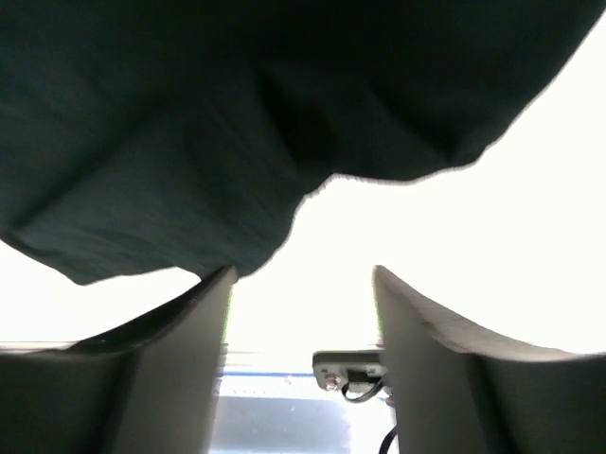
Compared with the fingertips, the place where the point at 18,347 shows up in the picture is lower.
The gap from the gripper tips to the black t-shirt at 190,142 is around 6.8 centimetres.
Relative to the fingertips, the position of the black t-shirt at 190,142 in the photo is higher.
